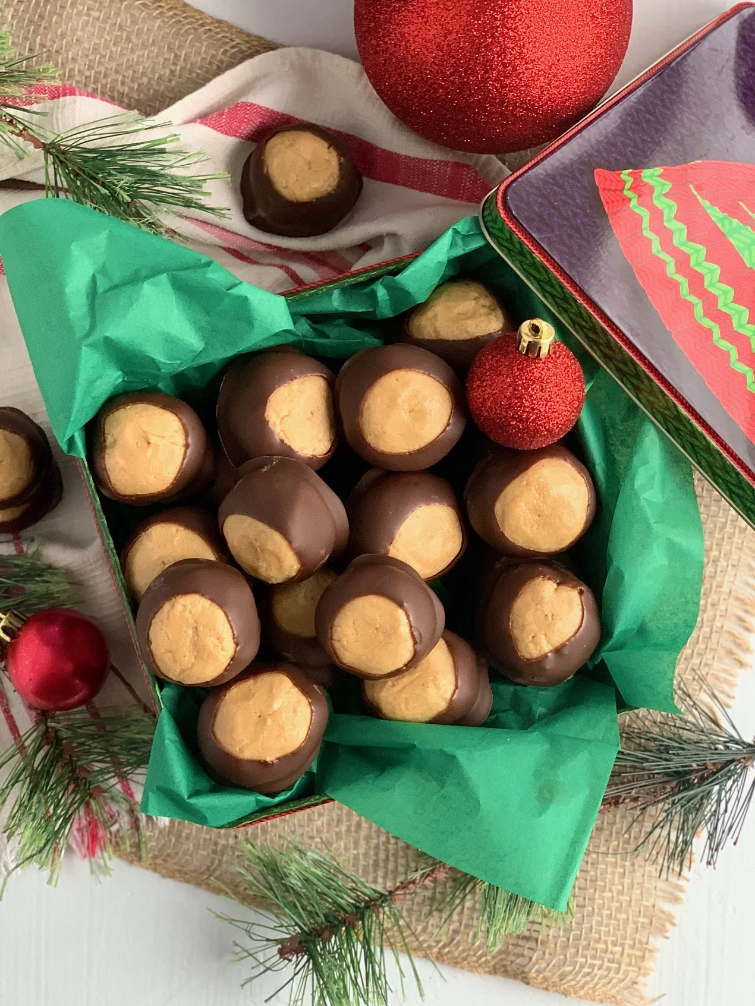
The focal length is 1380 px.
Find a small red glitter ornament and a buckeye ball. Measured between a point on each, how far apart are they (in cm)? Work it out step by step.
Small red glitter ornament: at (525, 387), depth: about 33.3 cm
Buckeye ball: at (531, 500), depth: about 34.8 cm
Offset across the image: about 2.7 cm
Depth offset = 34.8 - 33.3 = 1.5 cm
Distance = sqrt(offset across the image^2 + depth offset^2) = sqrt(2.7^2 + 1.5^2) = 3.1 cm
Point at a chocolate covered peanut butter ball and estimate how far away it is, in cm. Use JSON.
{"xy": [263, 727], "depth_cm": 33.3}
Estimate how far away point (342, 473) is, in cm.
38.2
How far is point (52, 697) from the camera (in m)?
0.375
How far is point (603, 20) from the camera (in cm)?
35.7
